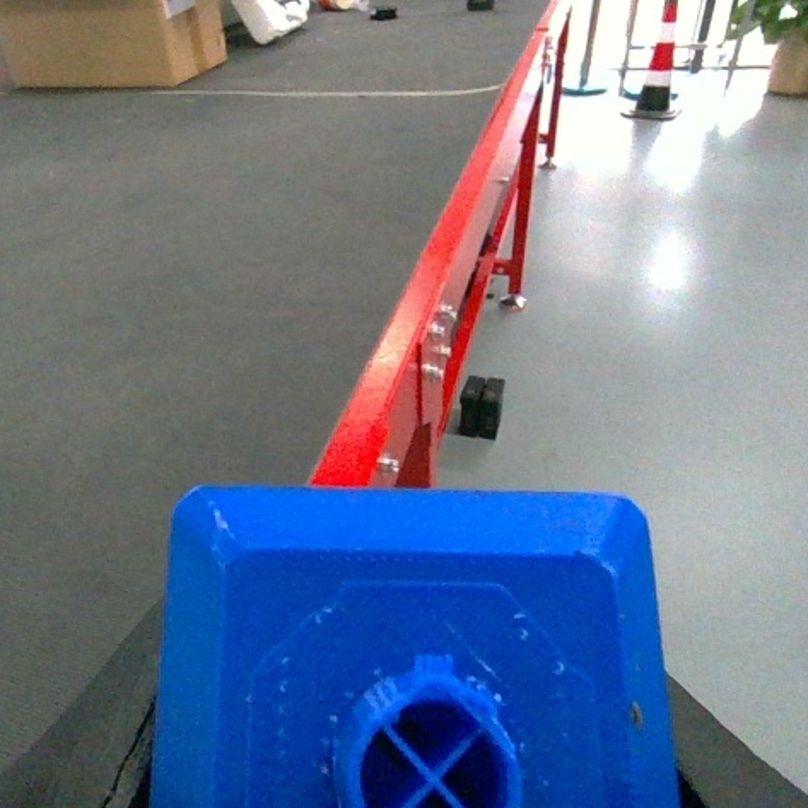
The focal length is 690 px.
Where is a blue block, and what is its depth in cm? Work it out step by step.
Pixel: (374, 649)
Edge pixels: (163, 648), (660, 648)
Apparent size = 660 - 163 = 497 px
Actual size ≈ 4.7 cm
Depth = focal length × actual size / apparent size = 690 × 4.7 / 497 = 6.5 cm
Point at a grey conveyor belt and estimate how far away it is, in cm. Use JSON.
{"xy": [57, 311], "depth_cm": 71.2}
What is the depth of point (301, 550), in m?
0.06
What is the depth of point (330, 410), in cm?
53.8
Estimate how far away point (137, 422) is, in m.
0.55
